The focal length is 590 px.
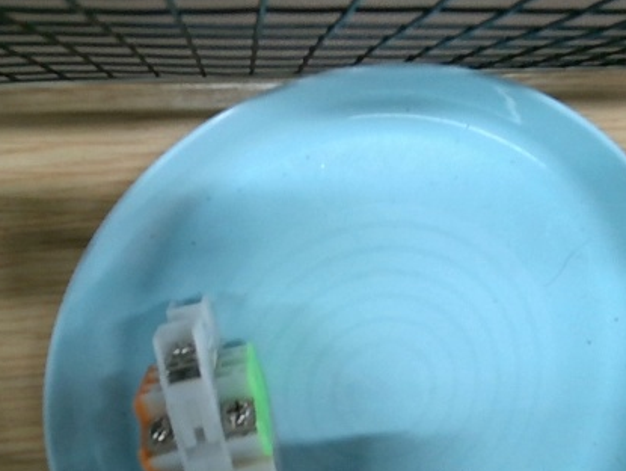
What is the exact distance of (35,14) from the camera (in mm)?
86

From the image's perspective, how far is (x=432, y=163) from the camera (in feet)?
0.53

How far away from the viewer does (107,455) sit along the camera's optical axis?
0.516 feet

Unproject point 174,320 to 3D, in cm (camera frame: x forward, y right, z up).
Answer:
(15.5, -3.7, -2.3)

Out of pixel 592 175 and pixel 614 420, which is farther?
pixel 614 420

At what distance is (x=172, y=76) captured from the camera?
15.4 centimetres

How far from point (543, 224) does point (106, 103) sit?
0.13 meters

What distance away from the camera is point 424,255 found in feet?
0.55

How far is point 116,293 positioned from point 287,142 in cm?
5.9

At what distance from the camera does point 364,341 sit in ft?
0.56

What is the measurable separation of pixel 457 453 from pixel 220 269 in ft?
0.31

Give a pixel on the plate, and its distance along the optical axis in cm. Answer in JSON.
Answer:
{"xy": [471, 277], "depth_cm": 17.2}

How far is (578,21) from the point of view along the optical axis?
4.26 inches

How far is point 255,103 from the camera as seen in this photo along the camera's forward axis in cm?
14.1

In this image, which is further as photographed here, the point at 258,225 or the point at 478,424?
the point at 478,424

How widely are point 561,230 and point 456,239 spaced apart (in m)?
0.03

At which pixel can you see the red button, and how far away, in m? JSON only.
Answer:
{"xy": [207, 453], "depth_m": 0.137}

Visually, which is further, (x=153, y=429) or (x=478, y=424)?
(x=478, y=424)

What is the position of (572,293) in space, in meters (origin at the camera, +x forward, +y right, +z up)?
(0.177, 0.079, -0.018)
